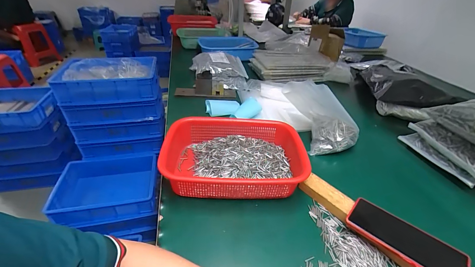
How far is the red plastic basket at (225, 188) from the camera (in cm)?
50.0
